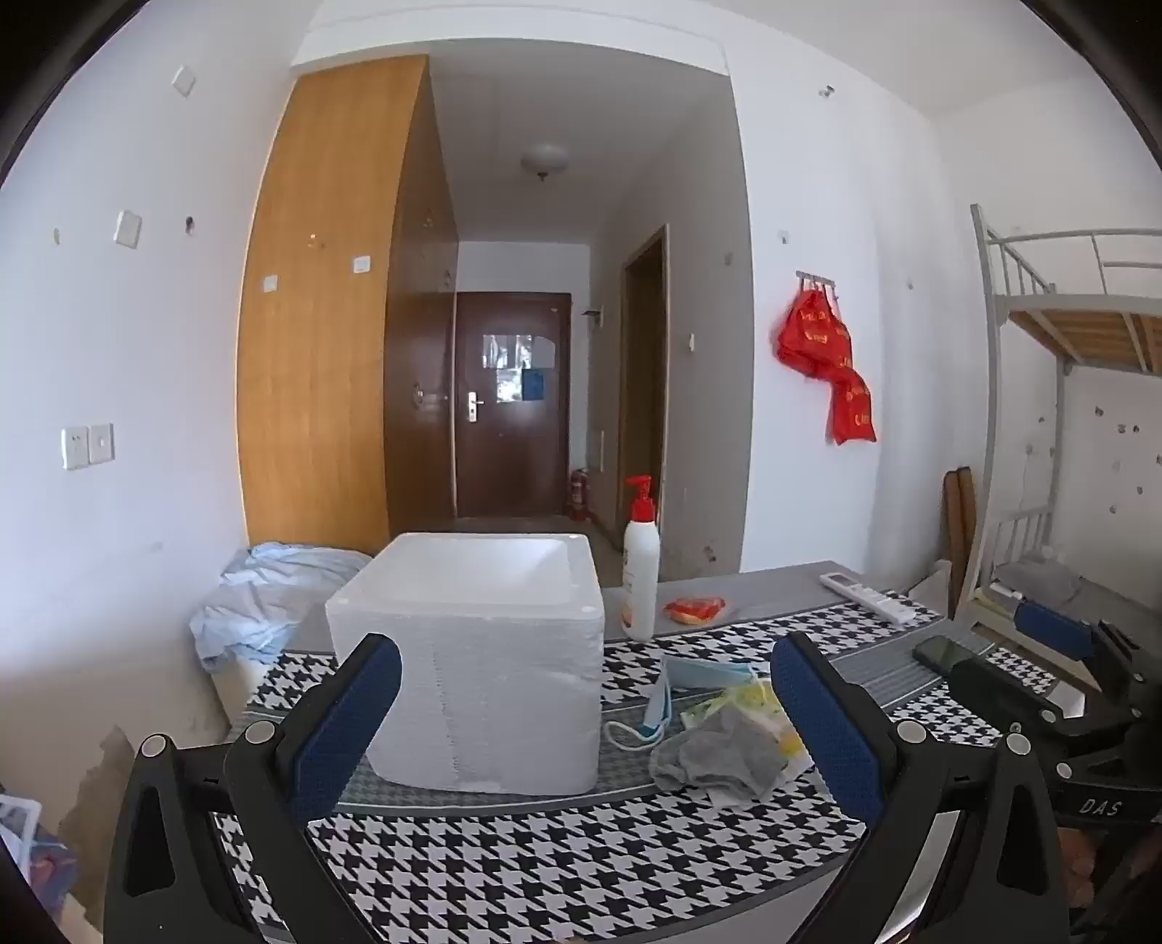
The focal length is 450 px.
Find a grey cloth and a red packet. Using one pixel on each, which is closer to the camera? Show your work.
Grey cloth: pixel (720, 752), depth ~ 30.0 cm
Red packet: pixel (696, 608), depth ~ 57.5 cm
Comparison: 30.0 < 57.5
Closer to the camera: grey cloth
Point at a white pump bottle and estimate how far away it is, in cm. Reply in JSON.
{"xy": [641, 560], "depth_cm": 51.2}
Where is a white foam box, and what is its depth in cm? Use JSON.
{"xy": [473, 654], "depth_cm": 25.5}
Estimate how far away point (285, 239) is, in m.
1.116
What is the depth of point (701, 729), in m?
0.337
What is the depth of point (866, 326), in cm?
152.5
